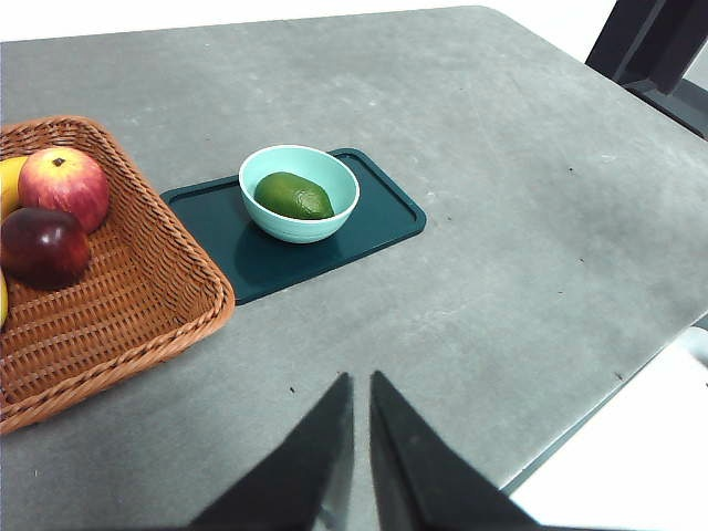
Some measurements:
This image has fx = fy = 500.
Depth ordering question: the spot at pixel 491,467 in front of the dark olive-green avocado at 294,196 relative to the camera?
Yes
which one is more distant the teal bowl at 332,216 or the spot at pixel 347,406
teal bowl at 332,216
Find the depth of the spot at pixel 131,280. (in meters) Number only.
0.441
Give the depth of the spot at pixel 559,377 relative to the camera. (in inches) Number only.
19.0
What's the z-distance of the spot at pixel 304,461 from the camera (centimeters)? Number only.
8.2
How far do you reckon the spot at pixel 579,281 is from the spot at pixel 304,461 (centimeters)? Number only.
56.3
